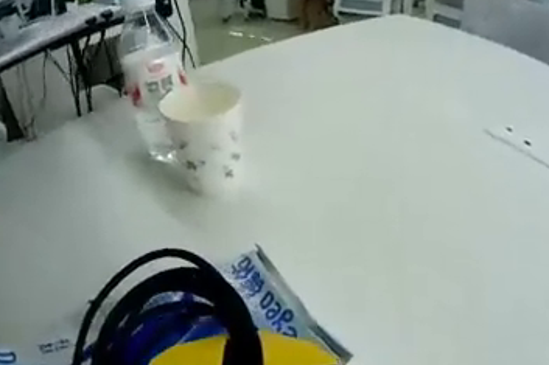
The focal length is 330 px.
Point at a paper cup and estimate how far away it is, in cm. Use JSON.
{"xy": [195, 104], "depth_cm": 28.3}
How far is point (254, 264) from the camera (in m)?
0.21
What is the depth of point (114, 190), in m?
0.31
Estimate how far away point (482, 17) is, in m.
0.70
